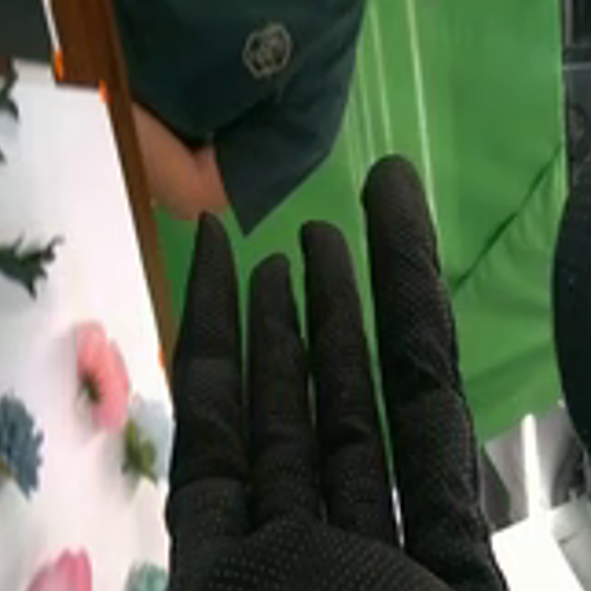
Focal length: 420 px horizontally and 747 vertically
Query: Between point (512,152) and point (23,321), which is nearer the lens?
Result: point (23,321)
Query: Between point (126,291) and point (361,82), which is nearer the lens?
Result: point (126,291)
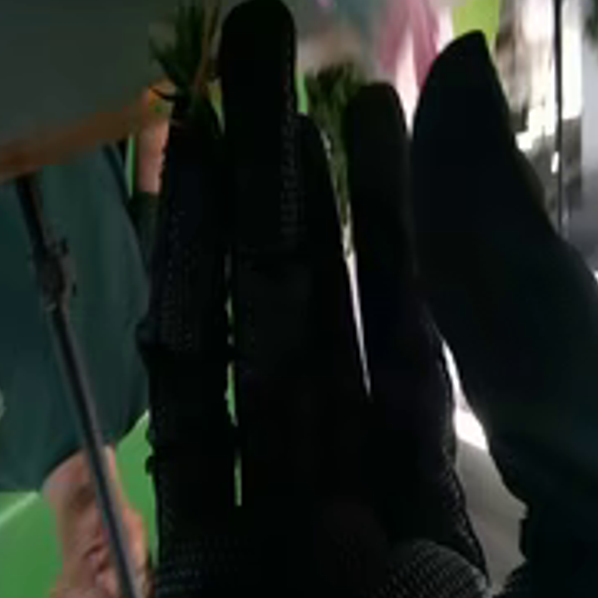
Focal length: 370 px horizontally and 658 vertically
Query: Between point (64,246) and point (123,285), which is nearer the lens?
Result: point (64,246)
Query: Between point (130,259) and point (1,147), which is nearer the lens?
Result: point (1,147)
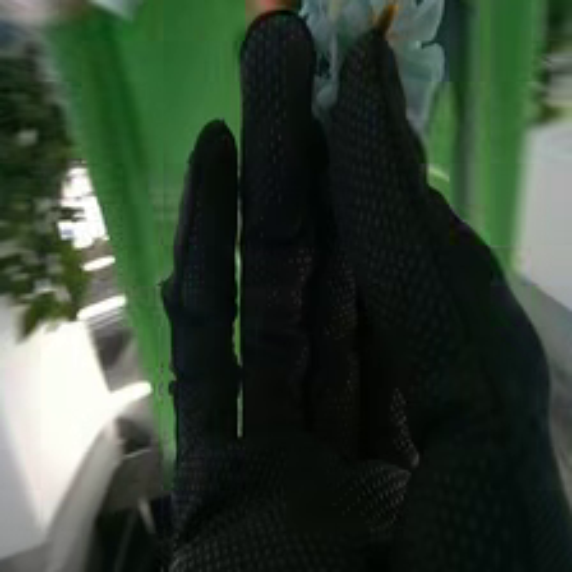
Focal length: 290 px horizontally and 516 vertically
Query: Between point (504,98) and point (21,231), which is nearer the lens?
Result: point (504,98)
Query: Between point (98,417) and point (24,88), which is nearer the lens?
Result: point (24,88)
